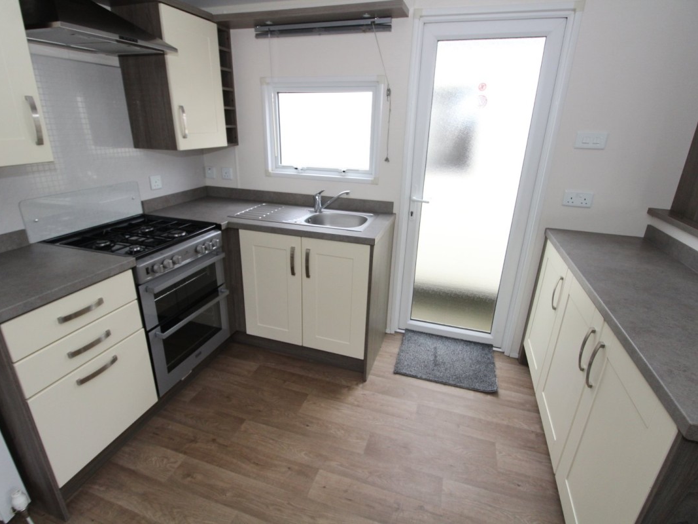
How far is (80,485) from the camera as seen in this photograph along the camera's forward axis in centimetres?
159

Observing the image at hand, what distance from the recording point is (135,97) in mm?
2139

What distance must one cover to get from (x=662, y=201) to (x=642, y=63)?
744 millimetres

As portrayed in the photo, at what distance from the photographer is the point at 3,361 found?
1206 millimetres

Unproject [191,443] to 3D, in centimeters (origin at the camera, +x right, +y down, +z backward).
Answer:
(-81, 94, -186)

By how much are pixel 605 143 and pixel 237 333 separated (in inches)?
103

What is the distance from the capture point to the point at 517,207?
237cm

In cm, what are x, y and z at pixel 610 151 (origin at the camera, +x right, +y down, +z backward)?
(146, -62, -209)

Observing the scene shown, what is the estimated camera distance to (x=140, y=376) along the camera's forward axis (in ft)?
5.88

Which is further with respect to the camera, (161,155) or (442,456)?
(161,155)

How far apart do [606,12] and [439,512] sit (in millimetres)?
2557

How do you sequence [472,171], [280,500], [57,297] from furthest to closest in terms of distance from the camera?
[472,171]
[280,500]
[57,297]

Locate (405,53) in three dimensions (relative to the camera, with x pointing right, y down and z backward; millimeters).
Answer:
(341, -1273, -2237)

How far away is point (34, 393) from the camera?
4.24 feet

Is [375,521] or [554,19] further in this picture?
[554,19]

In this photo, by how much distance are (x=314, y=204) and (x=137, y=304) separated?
4.56 feet

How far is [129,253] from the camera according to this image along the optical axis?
1.74 m

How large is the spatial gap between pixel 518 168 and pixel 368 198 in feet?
3.18

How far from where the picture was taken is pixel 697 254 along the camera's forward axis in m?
1.68

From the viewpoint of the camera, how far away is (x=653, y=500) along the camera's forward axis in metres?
0.90

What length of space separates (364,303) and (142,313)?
1.18 meters

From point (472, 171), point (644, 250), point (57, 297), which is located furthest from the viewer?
point (472, 171)

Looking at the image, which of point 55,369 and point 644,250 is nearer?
point 55,369
